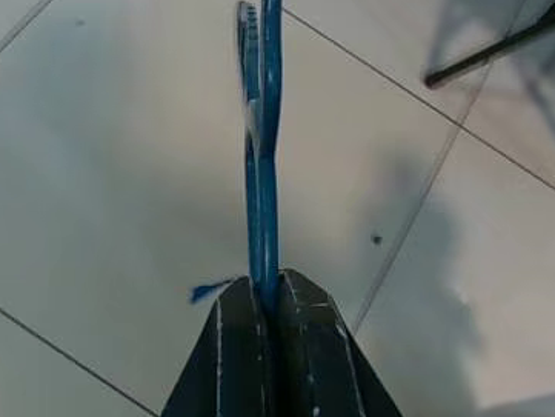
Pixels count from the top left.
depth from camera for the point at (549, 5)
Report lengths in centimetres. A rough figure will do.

Looks like 108 cm.

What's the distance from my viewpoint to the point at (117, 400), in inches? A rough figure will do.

27 in, roughly.

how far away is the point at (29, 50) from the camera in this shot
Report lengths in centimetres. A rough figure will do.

Somewhere near 83 cm.

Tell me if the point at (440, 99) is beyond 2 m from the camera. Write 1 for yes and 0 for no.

0

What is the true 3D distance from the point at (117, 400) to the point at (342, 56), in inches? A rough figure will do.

22 in or so.

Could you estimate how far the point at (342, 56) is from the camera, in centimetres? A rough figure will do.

It's about 94 cm away.

